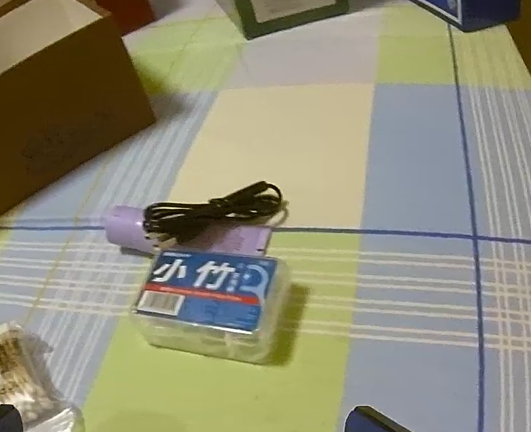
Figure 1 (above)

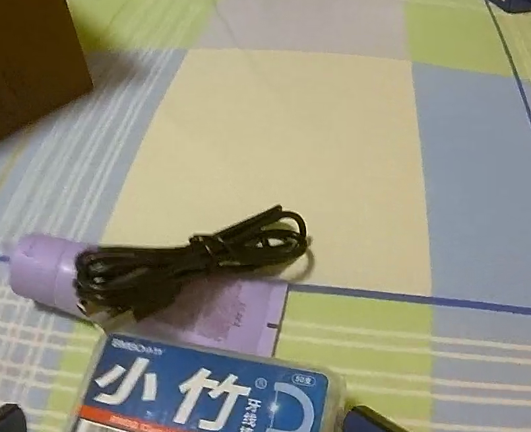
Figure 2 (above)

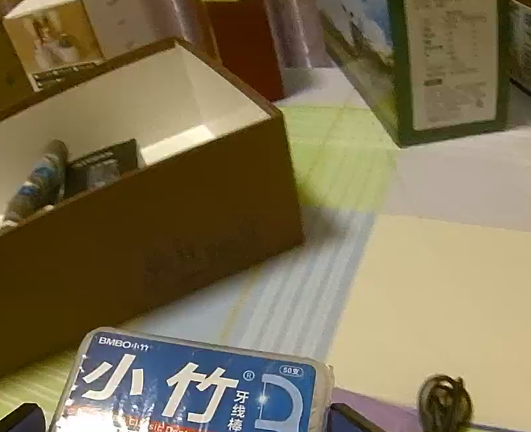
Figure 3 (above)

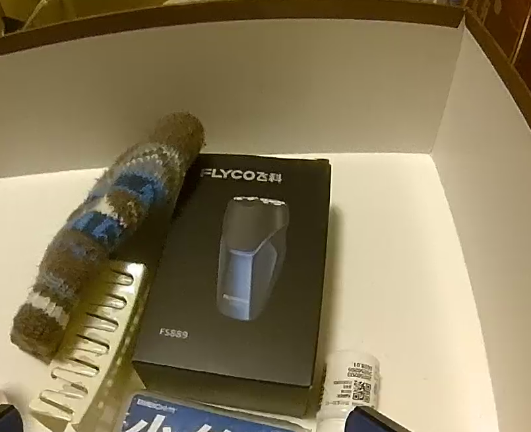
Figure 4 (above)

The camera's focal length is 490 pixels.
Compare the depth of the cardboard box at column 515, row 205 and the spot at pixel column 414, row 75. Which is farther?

The spot at pixel column 414, row 75

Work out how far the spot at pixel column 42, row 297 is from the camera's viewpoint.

7.6 in

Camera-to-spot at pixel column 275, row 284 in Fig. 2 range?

7.9 in

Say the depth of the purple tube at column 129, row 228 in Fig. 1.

13.1 in

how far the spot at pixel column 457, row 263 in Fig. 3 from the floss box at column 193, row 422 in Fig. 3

11.4 in

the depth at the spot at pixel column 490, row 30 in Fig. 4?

11.6 in

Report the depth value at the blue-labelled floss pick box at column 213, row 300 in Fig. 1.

10.5 in

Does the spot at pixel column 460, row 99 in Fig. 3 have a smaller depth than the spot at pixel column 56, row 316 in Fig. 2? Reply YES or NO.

NO

